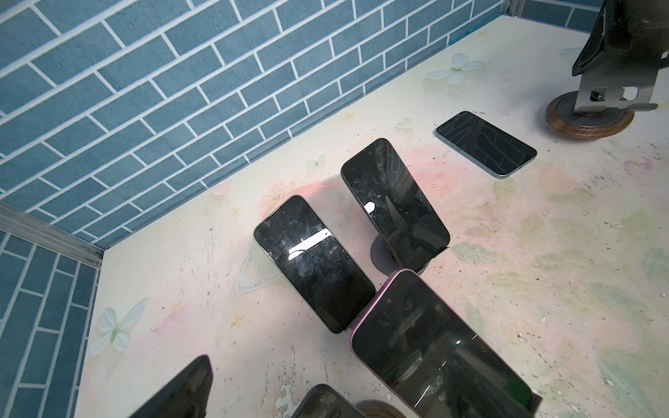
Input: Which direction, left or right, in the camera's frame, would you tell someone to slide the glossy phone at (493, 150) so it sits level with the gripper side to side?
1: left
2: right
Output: 1: left
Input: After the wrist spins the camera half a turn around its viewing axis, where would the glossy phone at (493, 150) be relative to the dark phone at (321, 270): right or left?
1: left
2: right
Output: 1: left
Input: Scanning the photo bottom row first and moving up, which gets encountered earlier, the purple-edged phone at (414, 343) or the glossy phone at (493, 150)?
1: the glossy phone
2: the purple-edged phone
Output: 2: the purple-edged phone
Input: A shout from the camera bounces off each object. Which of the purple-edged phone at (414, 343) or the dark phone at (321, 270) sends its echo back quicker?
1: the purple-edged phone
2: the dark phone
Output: 1: the purple-edged phone
